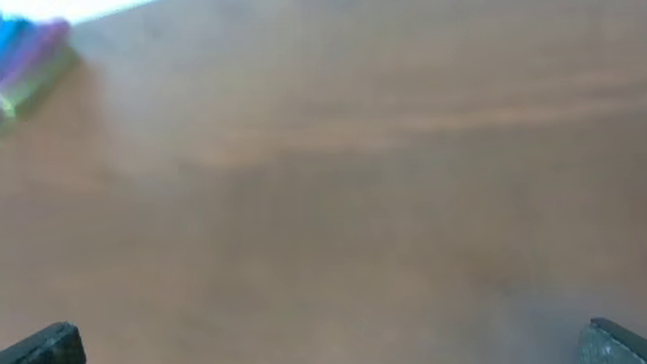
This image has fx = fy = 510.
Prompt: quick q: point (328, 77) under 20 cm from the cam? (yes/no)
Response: No.

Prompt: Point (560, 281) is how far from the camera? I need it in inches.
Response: Approximately 9.2 in.

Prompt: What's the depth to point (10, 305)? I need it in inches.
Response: Approximately 14.7 in.

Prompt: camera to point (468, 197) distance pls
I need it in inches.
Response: Approximately 11.2 in.

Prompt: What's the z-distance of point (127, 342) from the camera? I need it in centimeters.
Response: Approximately 30.8 cm.

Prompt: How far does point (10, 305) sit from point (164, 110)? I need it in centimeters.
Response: Approximately 20.8 cm.

